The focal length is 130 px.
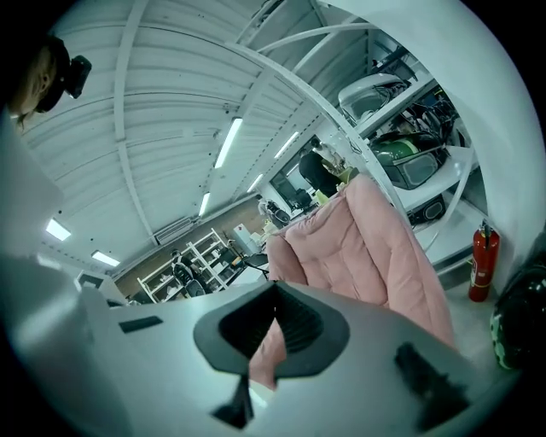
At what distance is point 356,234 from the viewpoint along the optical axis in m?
0.50

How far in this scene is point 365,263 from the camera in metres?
0.45

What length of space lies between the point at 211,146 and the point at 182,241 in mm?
3516

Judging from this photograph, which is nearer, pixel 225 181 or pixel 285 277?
pixel 285 277

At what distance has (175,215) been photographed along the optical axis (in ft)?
12.30

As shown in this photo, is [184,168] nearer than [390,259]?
No

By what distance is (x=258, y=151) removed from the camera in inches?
165.10

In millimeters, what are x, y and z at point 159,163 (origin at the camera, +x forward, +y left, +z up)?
(1818, 2131, 1004)

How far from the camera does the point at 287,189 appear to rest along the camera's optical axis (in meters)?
5.11

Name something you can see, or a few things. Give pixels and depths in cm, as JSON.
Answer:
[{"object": "pink chair", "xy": [363, 247], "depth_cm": 47.0}]

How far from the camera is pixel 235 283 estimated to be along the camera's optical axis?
2156 millimetres

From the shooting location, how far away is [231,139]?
2.22m

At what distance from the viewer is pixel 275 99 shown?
236.0cm

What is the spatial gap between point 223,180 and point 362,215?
4597 mm

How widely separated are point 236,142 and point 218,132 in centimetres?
126.8

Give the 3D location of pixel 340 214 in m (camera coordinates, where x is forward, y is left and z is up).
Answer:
(0.539, -0.293, 0.013)

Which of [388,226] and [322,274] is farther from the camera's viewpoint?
[322,274]

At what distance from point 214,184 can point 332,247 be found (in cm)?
440.1
